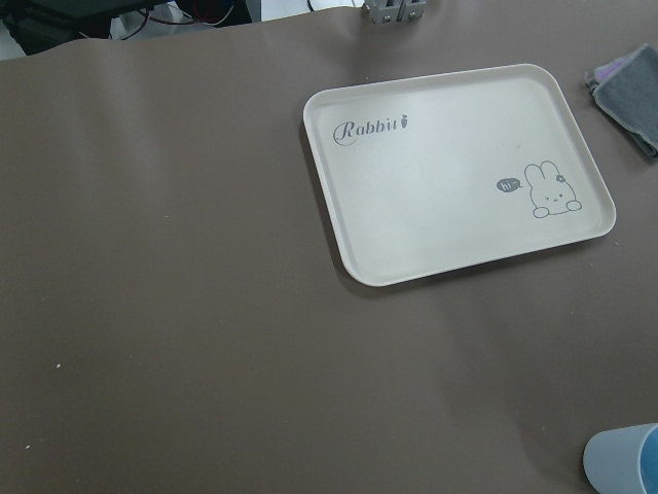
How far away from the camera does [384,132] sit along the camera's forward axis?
0.516 meters

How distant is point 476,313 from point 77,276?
14.58 inches

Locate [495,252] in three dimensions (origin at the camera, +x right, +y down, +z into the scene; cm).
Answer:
(16.8, 0.3, 48.6)

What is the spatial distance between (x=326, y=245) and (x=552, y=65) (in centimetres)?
37.2

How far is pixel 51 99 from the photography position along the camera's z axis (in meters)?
0.477

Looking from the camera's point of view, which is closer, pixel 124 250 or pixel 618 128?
pixel 124 250

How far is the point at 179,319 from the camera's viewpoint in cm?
42.4

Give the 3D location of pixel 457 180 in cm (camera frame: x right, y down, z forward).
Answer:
(13.5, -7.4, 50.8)

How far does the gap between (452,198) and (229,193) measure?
22.9 cm

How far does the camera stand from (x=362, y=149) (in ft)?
1.656

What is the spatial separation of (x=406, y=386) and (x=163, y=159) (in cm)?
31.8

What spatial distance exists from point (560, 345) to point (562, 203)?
0.508 ft

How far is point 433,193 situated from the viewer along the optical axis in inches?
19.66

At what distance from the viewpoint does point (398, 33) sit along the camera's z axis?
56.6 cm

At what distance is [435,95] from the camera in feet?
1.777

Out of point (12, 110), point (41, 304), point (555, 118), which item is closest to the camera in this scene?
point (41, 304)

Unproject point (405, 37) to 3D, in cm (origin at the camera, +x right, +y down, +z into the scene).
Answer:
(9.0, -25.1, 56.5)

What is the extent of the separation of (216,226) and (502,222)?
0.955ft

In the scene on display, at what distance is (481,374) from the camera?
17.52 inches

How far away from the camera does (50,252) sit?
0.428m

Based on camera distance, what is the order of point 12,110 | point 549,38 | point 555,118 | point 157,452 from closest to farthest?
1. point 157,452
2. point 12,110
3. point 555,118
4. point 549,38

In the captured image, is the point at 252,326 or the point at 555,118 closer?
the point at 252,326

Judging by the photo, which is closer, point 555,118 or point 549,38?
point 555,118
